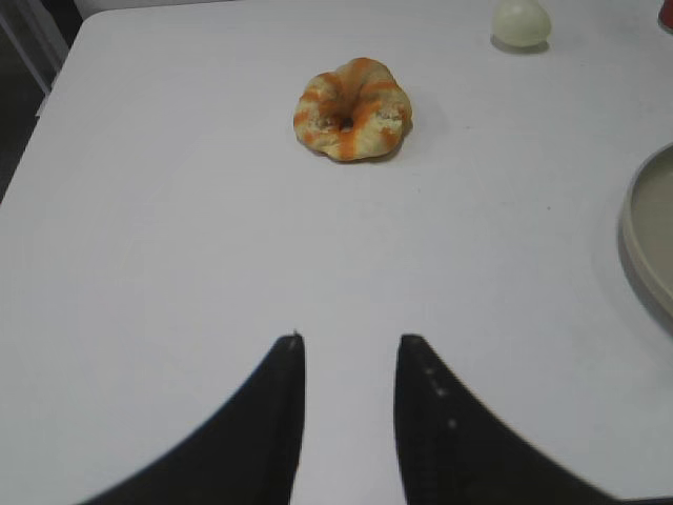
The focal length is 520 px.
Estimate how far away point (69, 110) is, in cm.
47.8
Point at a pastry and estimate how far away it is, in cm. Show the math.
Pixel: (352, 108)
Opposite edges: (297, 140), (404, 92)
Span in pixels = √((404 − 297)² + (140 − 92)²) = 117 px
True span ≈ 9.7 cm
Distance = focal length × true span / span in pixels = 520 × 9.7 / 117 = 43.1 cm
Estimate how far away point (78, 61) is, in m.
0.528
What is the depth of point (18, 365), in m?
0.330
